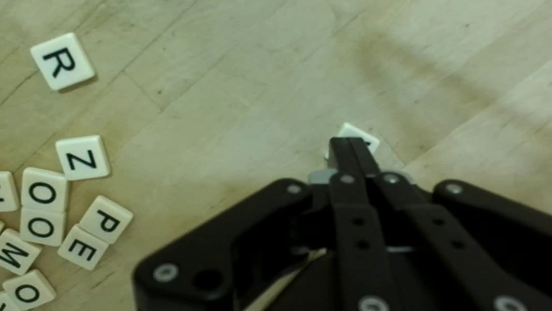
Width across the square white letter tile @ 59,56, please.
1.9 centimeters
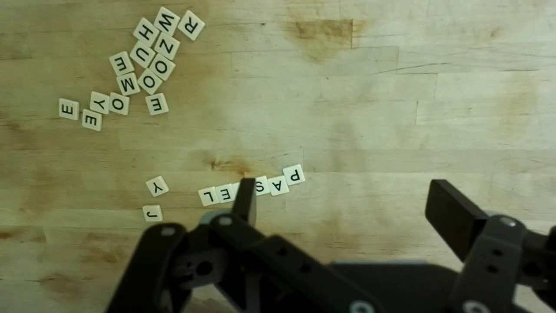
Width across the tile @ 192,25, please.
2.0 centimeters
